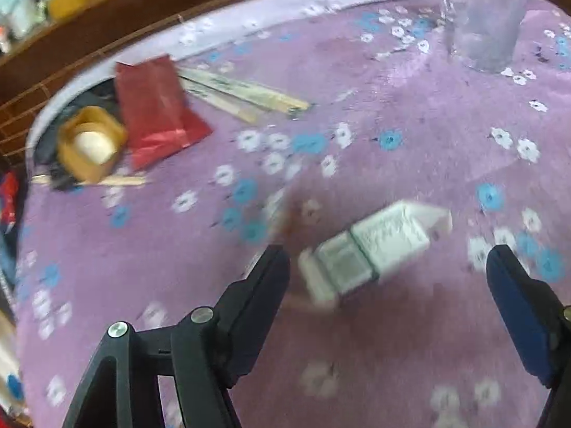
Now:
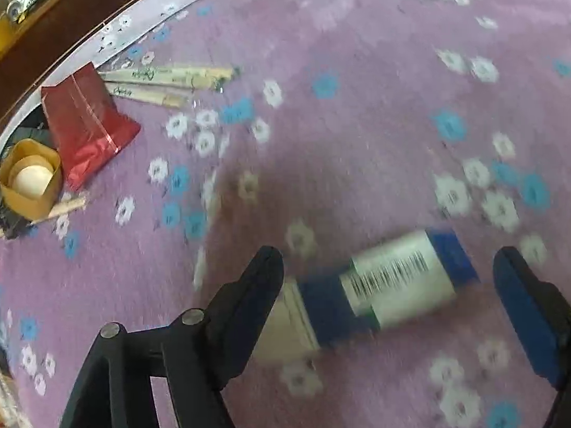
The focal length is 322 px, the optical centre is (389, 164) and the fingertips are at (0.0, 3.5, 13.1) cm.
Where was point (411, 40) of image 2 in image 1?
[470, 112]
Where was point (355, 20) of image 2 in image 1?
[424, 82]
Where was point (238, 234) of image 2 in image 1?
[293, 250]
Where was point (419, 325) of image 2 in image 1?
[430, 354]
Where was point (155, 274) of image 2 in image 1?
[204, 265]
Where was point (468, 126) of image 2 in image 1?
[505, 199]
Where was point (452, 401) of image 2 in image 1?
[444, 426]
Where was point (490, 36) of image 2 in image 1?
[539, 119]
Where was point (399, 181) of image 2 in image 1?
[439, 235]
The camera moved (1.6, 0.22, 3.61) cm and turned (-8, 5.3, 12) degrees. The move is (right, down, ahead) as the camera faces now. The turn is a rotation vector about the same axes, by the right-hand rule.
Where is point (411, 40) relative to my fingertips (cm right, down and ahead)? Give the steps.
Match in image 1: (470, 112)
Lens distortion: too large to triangulate
Estimated depth ≈ 27.9 cm
Right of the camera ≈ 2.0 cm
Down from the camera ≈ -11.3 cm
Offset = (right, down, depth) - fingertips = (2.0, -11.3, 27.9) - (0.0, 3.5, 13.1) = (2.0, -14.8, 14.8) cm
Would closing now pinch that exact spot? no
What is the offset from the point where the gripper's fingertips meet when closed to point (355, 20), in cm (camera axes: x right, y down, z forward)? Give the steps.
Match in image 1: (424, 82)
Lens distortion: too large to triangulate
Estimated depth ≈ 29.1 cm
Right of the camera ≈ -3.3 cm
Down from the camera ≈ -14.1 cm
Offset = (right, down, depth) - fingertips = (-3.3, -14.1, 29.1) - (0.0, 3.5, 13.1) = (-3.3, -17.6, 16.0) cm
Would closing now pinch that exact spot? no
